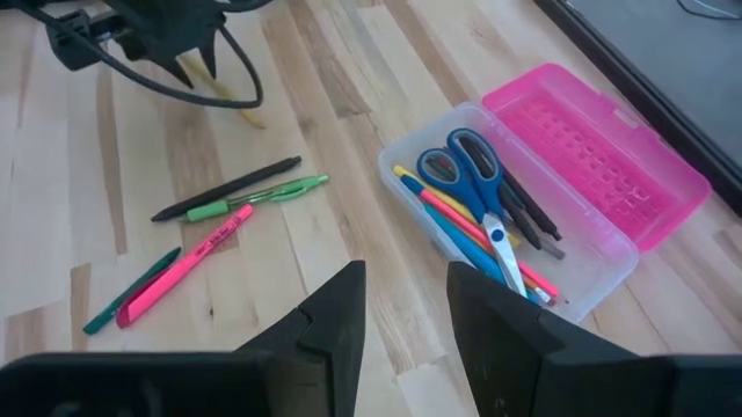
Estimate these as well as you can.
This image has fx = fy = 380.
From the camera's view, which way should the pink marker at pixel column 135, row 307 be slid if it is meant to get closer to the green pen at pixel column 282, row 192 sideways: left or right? right
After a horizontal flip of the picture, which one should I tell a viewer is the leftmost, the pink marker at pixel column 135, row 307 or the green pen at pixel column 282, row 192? the green pen
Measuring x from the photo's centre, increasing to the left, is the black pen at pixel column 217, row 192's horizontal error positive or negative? positive
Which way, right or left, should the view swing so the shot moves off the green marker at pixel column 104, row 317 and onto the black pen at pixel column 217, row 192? right
